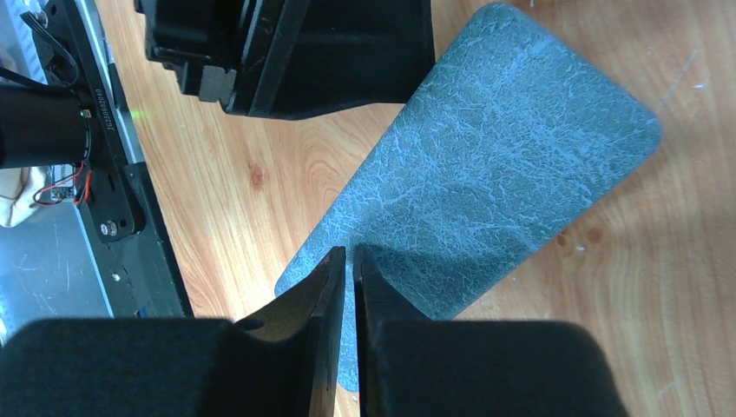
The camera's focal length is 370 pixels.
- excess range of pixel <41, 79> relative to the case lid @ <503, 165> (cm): 23.2
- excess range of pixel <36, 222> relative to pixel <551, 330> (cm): 39.2
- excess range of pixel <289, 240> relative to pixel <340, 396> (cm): 16.4
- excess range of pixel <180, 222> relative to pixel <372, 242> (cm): 13.1
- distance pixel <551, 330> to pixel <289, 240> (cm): 19.8
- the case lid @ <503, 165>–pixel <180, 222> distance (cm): 24.3
